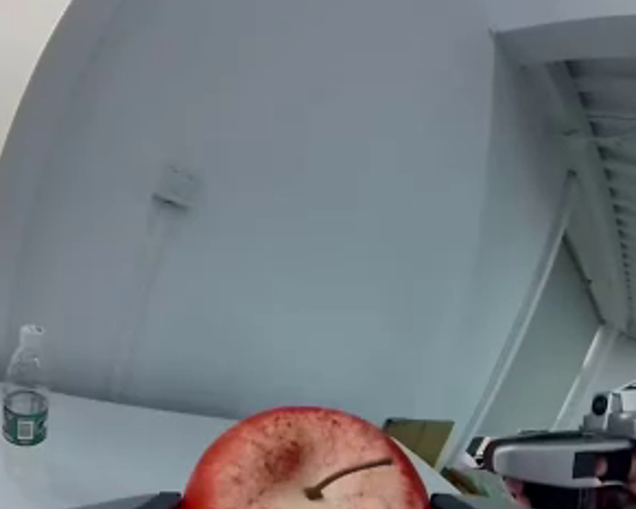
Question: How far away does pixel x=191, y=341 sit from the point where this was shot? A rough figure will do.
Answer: 75 centimetres

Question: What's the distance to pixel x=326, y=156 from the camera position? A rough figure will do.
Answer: 89 centimetres

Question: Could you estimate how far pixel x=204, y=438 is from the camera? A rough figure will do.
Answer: 58 centimetres

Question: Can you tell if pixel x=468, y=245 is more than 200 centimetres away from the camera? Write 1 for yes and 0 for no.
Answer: 0

